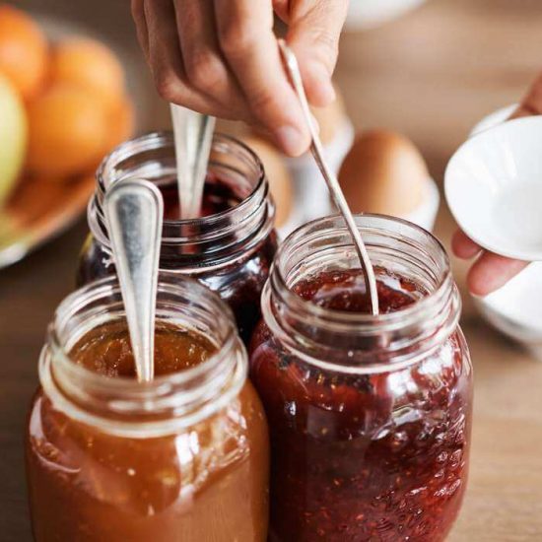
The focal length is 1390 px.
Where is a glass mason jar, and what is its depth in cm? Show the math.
Position in the image: (202, 238)
Endpoints: (101, 166), (269, 262)
Span in the image = sqrt((269 - 101)**2 + (262 - 166)**2) = 193 px
True span ~ 8.1 cm
Distance = focal length * true span / span in the image = 1390 * 8.1 / 193 = 58.3 cm
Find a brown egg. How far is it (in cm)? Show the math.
Position in the image: (274, 176)
Endpoints: (259, 138), (289, 217)
Span in the image = sqrt((289 - 259)**2 + (217 - 138)**2) = 85 px
True span ~ 4.5 cm
Distance = focal length * true span / span in the image = 1390 * 4.5 / 85 = 73.6 cm
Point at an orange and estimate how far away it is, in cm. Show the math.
Position in the image: (66, 131)
Endpoints: (51, 174), (81, 88)
Span in the image = sqrt((81 - 51)**2 + (174 - 88)**2) = 91 px
True span ~ 5.1 cm
Distance = focal length * true span / span in the image = 1390 * 5.1 / 91 = 77.9 cm
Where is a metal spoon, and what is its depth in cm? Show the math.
Position in the image: (330, 175)
Endpoints: (281, 39), (377, 313)
Span in the image = sqrt((377 - 281)**2 + (313 - 39)**2) = 290 px
True span ~ 10.8 cm
Distance = focal length * true span / span in the image = 1390 * 10.8 / 290 = 51.8 cm
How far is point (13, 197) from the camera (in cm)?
78.4
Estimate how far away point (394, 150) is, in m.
0.723
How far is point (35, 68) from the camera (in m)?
0.800
